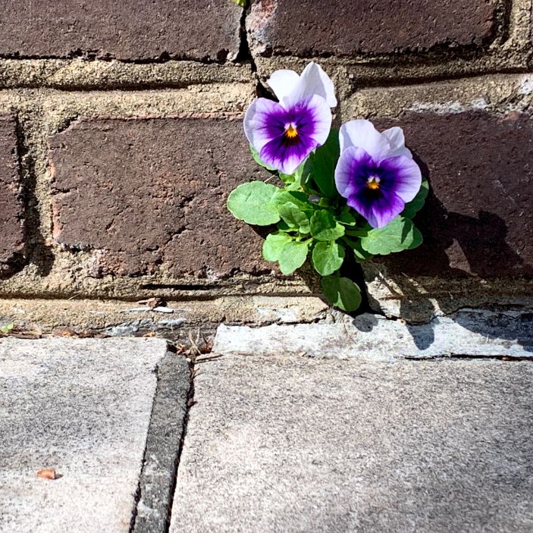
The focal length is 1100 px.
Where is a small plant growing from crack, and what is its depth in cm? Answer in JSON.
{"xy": [327, 185], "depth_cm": 56.3}
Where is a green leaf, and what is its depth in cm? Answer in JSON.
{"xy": [326, 164], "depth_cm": 56.1}
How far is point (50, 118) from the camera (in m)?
0.579
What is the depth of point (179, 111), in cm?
57.7
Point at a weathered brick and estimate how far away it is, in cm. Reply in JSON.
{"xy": [155, 195], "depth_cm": 59.2}
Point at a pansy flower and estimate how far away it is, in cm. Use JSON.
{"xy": [291, 117], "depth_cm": 54.6}
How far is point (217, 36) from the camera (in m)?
0.564
